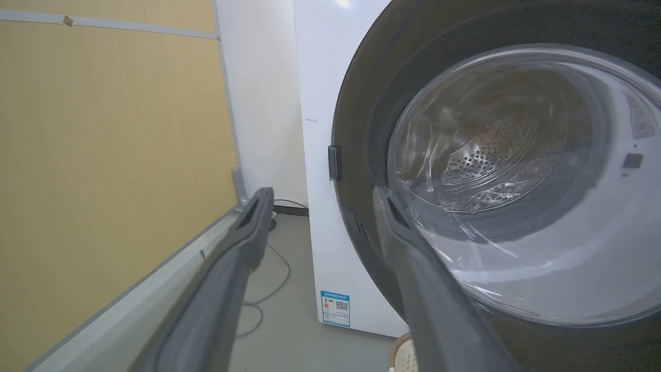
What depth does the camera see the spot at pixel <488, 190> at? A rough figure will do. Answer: ~45 cm.
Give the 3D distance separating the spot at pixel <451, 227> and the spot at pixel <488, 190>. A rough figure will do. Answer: ~9 cm.
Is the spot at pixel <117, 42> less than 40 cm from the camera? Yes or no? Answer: No.
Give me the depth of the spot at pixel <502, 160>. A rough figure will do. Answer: ~43 cm.
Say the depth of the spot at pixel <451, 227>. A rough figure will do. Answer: ~47 cm.
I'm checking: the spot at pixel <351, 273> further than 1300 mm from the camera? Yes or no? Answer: No.
